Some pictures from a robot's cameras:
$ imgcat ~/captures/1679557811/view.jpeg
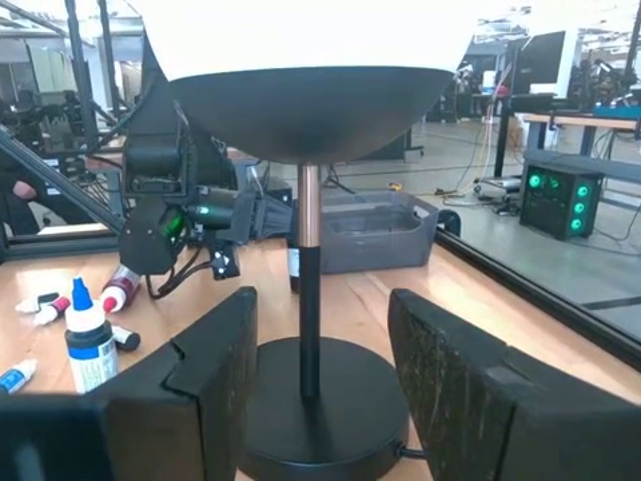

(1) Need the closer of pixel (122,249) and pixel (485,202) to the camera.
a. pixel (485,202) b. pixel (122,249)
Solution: b
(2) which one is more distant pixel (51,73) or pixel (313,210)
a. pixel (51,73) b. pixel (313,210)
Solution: a
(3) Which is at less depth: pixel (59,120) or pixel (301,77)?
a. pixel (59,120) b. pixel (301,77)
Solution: b
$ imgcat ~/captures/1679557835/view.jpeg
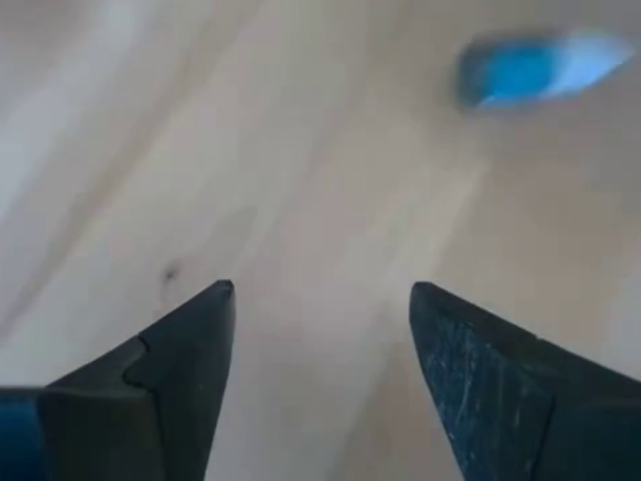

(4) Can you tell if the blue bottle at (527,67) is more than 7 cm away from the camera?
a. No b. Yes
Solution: b
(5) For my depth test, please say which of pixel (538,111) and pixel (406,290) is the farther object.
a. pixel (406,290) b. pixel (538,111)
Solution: b
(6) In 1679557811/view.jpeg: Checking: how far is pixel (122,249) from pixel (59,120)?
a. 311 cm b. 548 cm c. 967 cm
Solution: a
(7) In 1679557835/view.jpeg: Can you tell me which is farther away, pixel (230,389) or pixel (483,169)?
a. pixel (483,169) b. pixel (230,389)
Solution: a
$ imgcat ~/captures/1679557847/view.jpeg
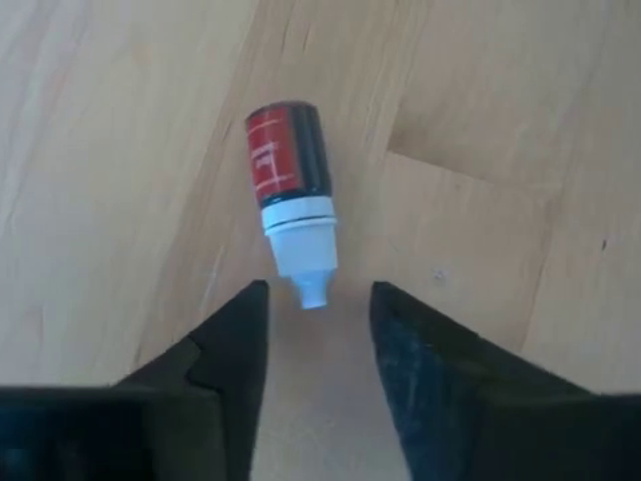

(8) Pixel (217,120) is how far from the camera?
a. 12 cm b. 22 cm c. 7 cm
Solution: a
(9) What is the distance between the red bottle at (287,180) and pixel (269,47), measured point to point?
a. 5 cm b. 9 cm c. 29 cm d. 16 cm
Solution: a
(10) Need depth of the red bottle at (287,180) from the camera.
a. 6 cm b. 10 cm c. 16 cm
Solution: b
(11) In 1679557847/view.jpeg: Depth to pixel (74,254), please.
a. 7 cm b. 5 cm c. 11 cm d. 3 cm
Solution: c
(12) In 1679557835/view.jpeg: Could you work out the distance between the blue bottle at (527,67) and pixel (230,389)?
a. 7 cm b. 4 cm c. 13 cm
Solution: c
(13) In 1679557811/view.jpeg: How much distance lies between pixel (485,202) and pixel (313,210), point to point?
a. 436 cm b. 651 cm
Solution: a
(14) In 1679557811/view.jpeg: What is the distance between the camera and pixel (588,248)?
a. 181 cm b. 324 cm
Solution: b
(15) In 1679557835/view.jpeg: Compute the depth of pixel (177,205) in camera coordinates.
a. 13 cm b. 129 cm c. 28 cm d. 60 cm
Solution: a
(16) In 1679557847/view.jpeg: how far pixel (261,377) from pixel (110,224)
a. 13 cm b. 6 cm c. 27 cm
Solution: b
